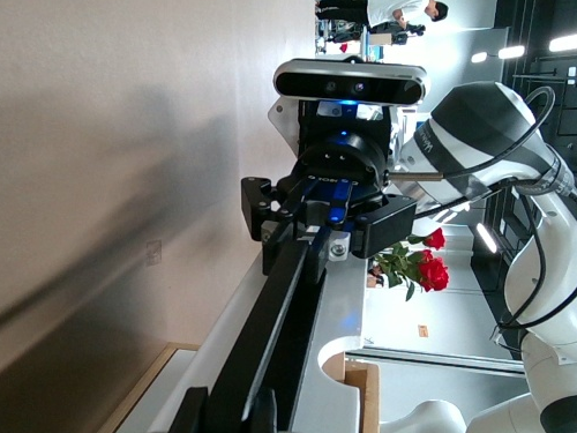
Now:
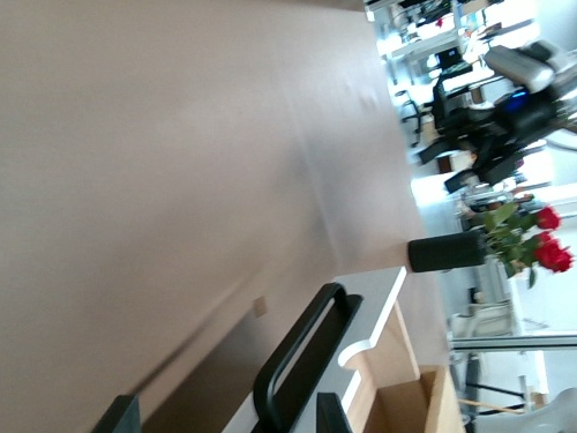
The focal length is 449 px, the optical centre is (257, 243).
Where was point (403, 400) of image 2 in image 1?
hidden
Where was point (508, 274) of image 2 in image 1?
[386, 285]
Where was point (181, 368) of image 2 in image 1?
[29, 316]
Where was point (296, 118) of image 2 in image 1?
[236, 43]
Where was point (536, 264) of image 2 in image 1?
[415, 279]
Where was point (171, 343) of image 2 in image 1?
[20, 271]
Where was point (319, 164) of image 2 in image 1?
[246, 111]
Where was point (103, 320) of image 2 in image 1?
out of view
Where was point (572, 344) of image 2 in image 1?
[418, 361]
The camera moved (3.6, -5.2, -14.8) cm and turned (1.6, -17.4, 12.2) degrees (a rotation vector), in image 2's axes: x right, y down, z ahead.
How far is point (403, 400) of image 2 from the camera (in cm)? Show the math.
Match in image 1: hidden, so can't triangulate
Depth ≈ 51.0 cm
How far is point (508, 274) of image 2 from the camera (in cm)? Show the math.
Match in image 1: (386, 285)
Lens distortion: small
Without the rotation = (386, 285) rotated by (-1.6, 17.4, -12.2) degrees = (562, 256)
Parallax in x = 562 − 508 = 54 px
Pixels from centre = 562 − 257 = 305 px
Depth = (focal length × move right − pixels from centre × move ahead) ÷ parallax = (449 × 3.6 − 305 × (-14.8)) ÷ 54 = (1616.4 − (-4514)) ÷ 54 = 6130.4 ÷ 54 = 113.5 cm
